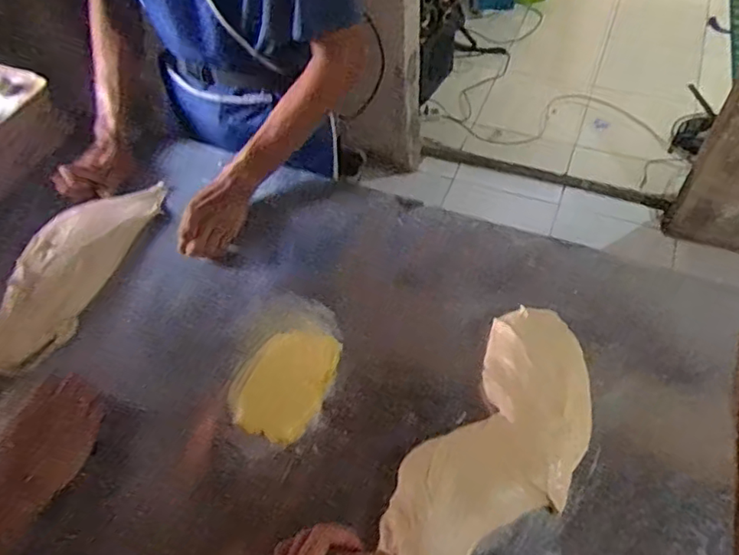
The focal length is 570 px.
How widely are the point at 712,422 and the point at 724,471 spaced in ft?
0.179

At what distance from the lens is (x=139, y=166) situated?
1036mm

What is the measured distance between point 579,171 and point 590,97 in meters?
0.387

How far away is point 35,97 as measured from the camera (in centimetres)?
90.1

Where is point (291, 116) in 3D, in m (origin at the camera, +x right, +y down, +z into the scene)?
(-0.114, -0.235, 0.831)

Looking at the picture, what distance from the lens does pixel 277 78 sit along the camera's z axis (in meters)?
0.855

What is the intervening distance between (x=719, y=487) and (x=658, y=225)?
155.3 cm

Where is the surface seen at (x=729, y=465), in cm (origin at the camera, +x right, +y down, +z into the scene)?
(37.8, 19.7, 59.6)

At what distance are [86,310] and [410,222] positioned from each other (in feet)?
1.521

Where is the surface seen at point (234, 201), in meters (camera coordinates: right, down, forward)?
(-0.196, -0.111, 0.829)

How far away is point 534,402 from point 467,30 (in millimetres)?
2313

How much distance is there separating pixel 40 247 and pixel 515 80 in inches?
82.36

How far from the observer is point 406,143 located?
6.884ft

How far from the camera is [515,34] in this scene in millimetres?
2620

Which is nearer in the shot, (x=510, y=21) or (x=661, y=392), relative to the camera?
(x=661, y=392)

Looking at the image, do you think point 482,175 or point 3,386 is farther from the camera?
point 482,175

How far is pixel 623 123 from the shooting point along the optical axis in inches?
85.68

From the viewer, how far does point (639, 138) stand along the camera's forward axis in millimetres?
2118

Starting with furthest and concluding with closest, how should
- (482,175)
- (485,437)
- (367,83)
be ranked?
(482,175)
(367,83)
(485,437)

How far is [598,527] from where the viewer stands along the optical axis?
0.576m

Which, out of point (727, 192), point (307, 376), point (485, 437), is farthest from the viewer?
point (727, 192)

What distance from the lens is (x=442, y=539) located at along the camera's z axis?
547mm

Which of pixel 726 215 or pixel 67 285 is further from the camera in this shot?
pixel 726 215
